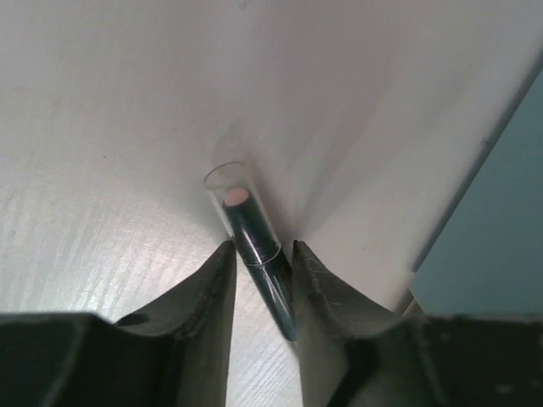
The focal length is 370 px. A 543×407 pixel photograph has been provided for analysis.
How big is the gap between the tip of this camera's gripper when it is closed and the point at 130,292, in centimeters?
6.0

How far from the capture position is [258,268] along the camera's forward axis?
0.143 m

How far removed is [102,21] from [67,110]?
0.030 meters

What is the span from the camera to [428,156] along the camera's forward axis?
0.459 feet

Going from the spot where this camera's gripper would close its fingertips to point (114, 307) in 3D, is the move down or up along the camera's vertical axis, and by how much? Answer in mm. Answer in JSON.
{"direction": "down", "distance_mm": 27}

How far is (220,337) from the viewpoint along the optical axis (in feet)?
0.304

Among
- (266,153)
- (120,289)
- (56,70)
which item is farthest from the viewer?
(120,289)

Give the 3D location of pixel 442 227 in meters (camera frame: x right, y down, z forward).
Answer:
(0.074, 0.011, 0.159)

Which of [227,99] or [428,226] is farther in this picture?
[428,226]

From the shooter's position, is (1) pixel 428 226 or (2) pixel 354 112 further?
(1) pixel 428 226

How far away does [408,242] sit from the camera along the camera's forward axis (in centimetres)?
16.1

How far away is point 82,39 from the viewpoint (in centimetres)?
10.4

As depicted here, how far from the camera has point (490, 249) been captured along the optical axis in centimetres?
13.3

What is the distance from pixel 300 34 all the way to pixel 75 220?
102 millimetres

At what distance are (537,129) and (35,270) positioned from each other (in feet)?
0.634

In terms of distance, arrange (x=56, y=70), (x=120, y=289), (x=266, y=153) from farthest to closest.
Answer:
1. (x=120, y=289)
2. (x=266, y=153)
3. (x=56, y=70)

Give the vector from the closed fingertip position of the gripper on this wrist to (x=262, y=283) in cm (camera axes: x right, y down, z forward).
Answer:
(0.0, 1.4, -0.2)

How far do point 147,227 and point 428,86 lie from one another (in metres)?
0.114

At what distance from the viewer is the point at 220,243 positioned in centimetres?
14.7

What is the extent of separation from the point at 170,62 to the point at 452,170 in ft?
0.367

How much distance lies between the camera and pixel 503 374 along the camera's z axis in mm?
31

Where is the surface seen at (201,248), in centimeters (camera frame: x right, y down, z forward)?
(-2.8, 1.8, 14.7)

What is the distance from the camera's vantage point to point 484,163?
144mm

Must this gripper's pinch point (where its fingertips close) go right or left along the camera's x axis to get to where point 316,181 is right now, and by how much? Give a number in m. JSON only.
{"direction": "right", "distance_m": 0.020}

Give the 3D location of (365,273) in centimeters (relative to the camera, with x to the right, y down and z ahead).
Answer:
(4.3, 3.2, 16.6)

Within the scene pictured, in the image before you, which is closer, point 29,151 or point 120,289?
point 29,151

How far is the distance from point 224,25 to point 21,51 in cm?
5.9
